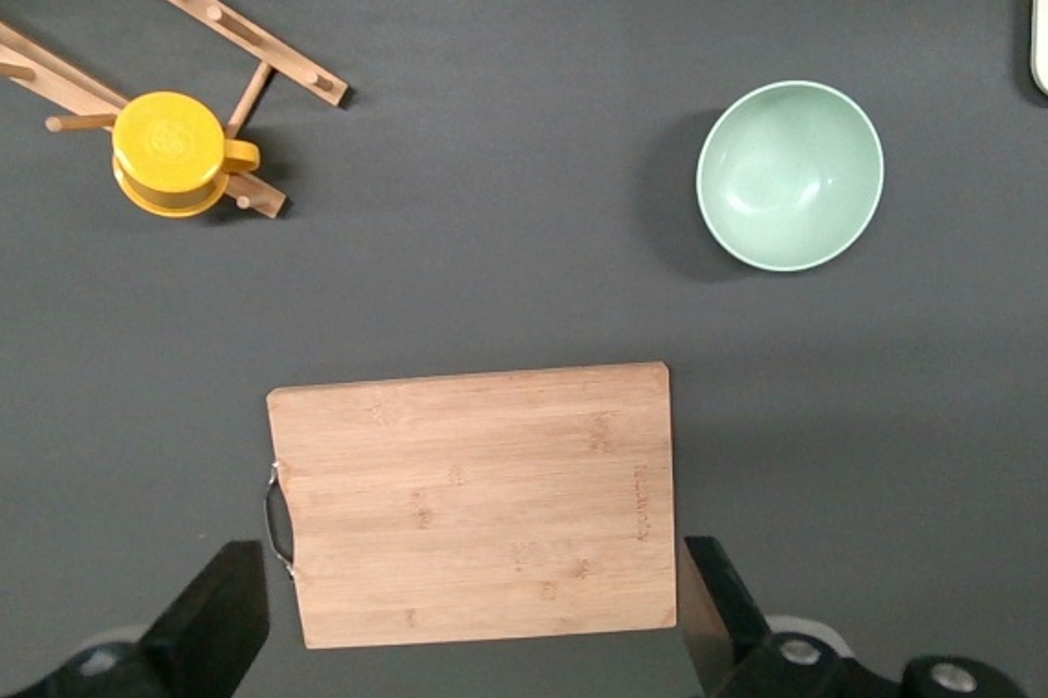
(1) Rotate the picture 90 degrees clockwise: which edge, bottom or top, is the mint-green bowl at [790, 178] now closer to?
Solution: Bottom
(2) If you stood in front of the camera looking at it, would the mint-green bowl at [790, 178] be on your right?
Solution: No
